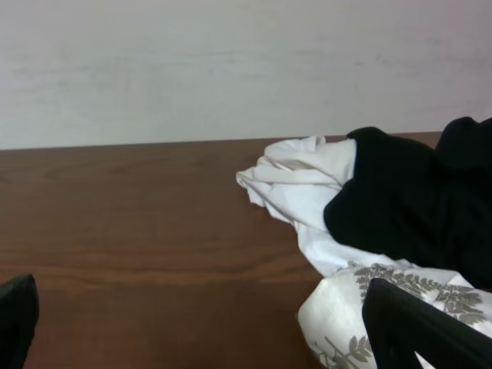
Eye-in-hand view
What lateral offset separates the cloth at (331, 323) from the gripper's fingertips? Round it. Write numbers in words. -> nine centimetres right
The gripper needs to line up with the black garment at (432, 206); what side-to-side move does that take? Round it. Write numbers in words. -> twenty-two centimetres right
How deep is the cloth at (331, 323) relative to the fingertips, in the gripper's pointing direction? Round it. Write numbers in words. -> ten centimetres
Need the vertical delta between the gripper's pointing axis and the cloth at (331, 323) in gripper coordinates. Round it. Write numbers in words. -> twelve centimetres down
